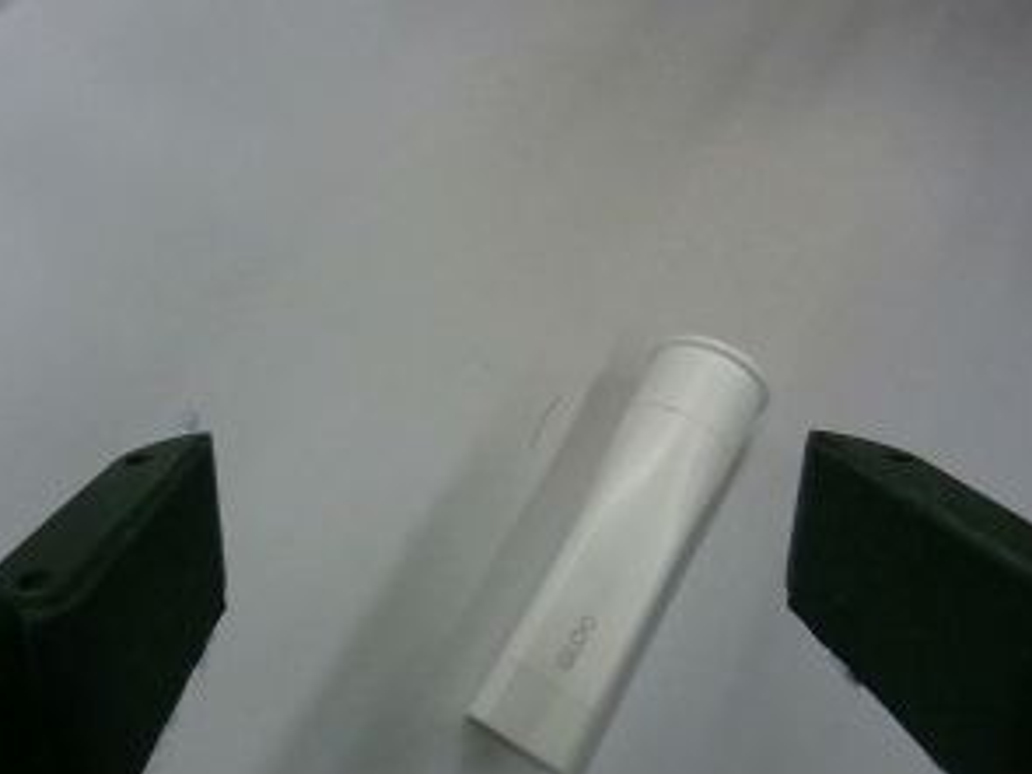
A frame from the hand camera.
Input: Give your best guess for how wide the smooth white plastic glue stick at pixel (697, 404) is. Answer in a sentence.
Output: The physical width of the smooth white plastic glue stick at pixel (697, 404) comes out to 2.0 centimetres.
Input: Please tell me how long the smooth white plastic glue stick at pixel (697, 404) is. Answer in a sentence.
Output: The overall length of the smooth white plastic glue stick at pixel (697, 404) works out to 8.8 centimetres.
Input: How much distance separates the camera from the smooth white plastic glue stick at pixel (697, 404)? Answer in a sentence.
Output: The smooth white plastic glue stick at pixel (697, 404) sits 15.1 centimetres from the camera.
